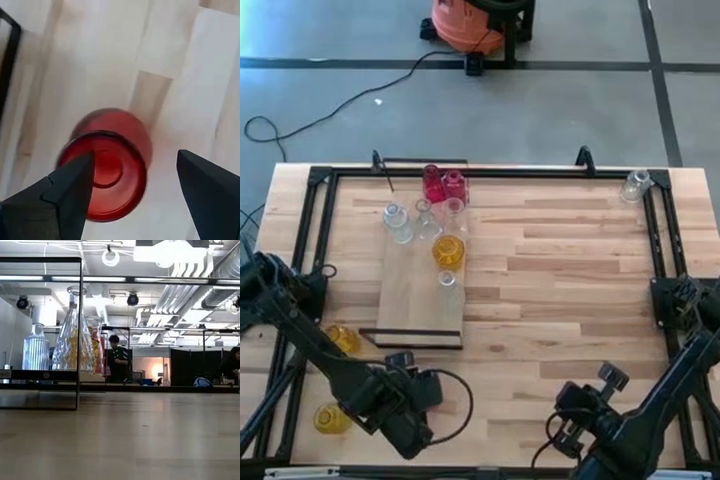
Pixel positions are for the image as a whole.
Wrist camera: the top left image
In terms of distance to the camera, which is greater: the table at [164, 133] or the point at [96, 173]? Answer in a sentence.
It's the table at [164, 133].
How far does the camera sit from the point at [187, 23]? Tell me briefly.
Somewhere near 7.7 inches.
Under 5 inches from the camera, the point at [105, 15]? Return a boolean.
false
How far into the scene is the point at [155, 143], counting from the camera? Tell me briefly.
Maybe 7.9 inches.
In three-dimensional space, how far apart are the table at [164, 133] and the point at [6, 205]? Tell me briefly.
approx 6.9 inches
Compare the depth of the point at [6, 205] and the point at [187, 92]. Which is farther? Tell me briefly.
The point at [187, 92].
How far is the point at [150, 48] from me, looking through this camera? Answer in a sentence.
It's about 7.8 inches away.
